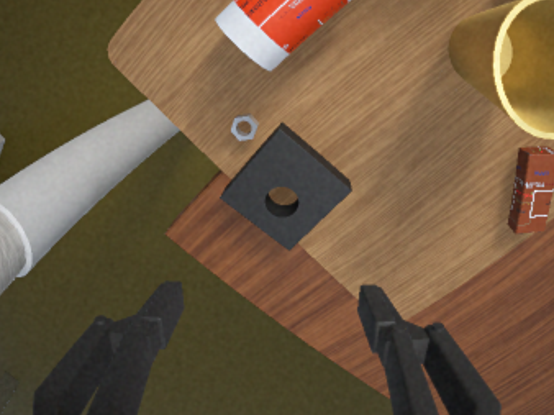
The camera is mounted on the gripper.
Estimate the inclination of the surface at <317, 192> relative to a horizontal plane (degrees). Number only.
0
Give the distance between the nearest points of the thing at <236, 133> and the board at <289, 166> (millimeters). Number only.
8
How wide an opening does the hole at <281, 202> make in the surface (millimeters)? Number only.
23
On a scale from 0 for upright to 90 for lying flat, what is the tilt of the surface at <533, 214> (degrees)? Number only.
90
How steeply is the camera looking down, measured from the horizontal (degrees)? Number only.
63
